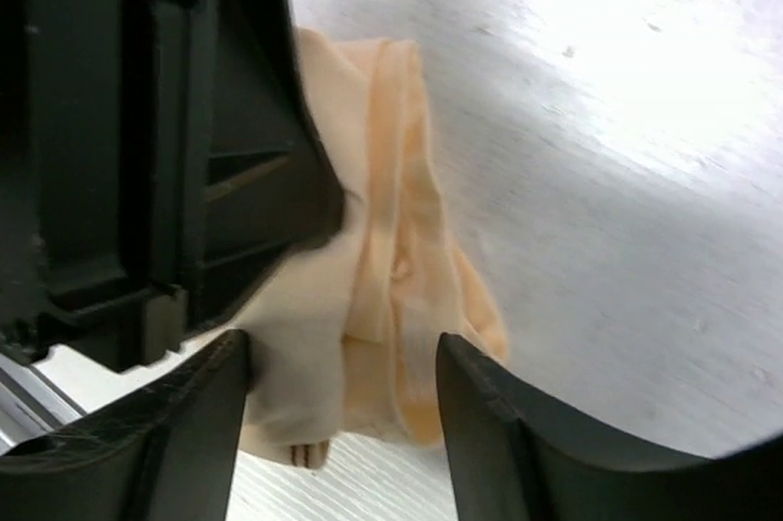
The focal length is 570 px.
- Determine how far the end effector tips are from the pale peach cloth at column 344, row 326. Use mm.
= 7
